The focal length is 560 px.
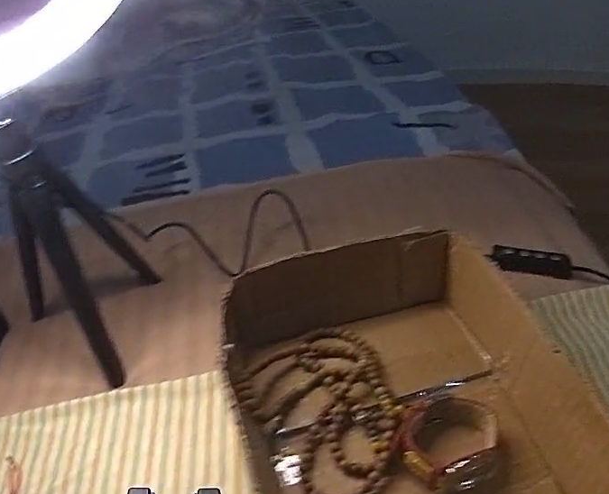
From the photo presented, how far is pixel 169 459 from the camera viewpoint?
1.037 feet

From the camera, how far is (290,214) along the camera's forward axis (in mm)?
531

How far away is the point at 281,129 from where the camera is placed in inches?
28.84

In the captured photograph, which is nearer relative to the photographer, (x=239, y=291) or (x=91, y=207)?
(x=239, y=291)

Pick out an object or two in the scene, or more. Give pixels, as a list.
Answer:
- bangle (456, 452)

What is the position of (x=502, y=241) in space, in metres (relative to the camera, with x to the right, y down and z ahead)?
(0.177, -0.011, 0.476)

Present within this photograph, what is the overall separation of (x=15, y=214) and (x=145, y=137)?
42.8 centimetres

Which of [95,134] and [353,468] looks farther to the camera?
[95,134]

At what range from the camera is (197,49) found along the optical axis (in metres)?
1.08

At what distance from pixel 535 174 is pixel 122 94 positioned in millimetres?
725

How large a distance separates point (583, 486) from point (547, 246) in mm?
255

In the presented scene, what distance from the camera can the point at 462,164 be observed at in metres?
0.59

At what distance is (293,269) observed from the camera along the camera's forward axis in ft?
1.20

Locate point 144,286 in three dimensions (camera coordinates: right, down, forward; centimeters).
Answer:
(-13.9, 3.3, 47.0)

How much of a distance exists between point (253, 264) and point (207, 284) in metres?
0.04

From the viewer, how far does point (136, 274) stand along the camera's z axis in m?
0.49

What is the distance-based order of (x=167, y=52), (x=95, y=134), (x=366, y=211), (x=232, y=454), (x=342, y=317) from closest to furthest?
(x=232, y=454), (x=342, y=317), (x=366, y=211), (x=95, y=134), (x=167, y=52)

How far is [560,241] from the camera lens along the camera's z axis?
47.6 cm
